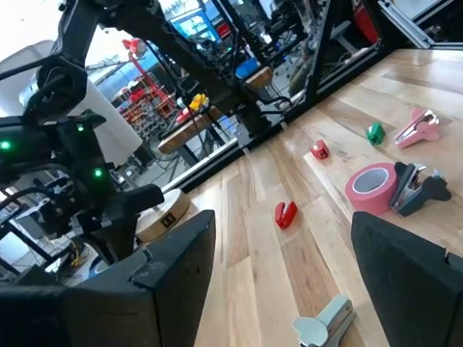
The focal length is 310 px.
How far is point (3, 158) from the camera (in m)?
0.32
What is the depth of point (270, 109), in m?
0.79
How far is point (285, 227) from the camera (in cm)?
42.1
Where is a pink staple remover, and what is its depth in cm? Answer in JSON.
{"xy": [422, 128], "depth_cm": 37.9}
